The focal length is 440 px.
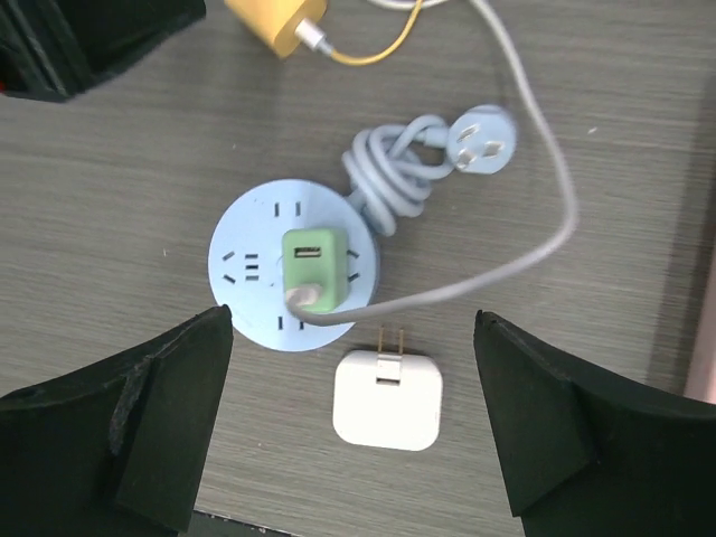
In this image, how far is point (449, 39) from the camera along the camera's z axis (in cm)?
26.2

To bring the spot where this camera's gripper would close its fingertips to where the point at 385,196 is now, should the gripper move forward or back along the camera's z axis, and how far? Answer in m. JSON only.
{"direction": "forward", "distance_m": 0.074}

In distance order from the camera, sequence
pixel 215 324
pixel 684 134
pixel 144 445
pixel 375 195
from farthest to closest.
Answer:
pixel 684 134
pixel 375 195
pixel 215 324
pixel 144 445

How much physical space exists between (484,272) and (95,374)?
0.731 feet

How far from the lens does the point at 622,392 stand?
78 millimetres

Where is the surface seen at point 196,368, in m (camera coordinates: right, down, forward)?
(-0.044, 0.027, 0.118)

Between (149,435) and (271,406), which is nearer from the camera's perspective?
(149,435)

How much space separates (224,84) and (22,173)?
0.520 feet

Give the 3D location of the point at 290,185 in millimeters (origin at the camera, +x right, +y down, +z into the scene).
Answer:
(-40, -47, 250)

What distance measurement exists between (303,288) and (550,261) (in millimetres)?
154

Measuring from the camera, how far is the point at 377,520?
0.938ft

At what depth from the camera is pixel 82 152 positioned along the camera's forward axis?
0.972ft

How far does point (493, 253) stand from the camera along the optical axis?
0.267 metres

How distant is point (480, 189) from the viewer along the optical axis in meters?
0.265

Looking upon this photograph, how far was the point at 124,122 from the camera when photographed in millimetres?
291

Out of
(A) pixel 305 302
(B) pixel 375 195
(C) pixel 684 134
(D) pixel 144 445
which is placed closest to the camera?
(D) pixel 144 445

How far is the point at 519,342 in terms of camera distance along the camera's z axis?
11.1 centimetres

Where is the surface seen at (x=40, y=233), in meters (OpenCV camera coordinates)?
(-0.224, -0.024, 0.304)

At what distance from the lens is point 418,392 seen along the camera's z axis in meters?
0.261

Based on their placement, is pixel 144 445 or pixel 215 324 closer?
pixel 144 445

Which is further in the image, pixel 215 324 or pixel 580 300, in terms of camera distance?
pixel 580 300

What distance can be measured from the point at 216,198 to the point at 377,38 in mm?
143

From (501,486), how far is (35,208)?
14.38 inches

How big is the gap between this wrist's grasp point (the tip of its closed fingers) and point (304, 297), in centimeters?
5.8

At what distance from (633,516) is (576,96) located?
250 millimetres

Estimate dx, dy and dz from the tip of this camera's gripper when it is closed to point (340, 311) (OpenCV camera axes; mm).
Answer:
(-8, 6, 94)

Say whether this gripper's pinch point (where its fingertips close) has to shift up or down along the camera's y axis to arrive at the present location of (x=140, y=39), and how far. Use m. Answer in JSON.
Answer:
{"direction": "up", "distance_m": 0.097}
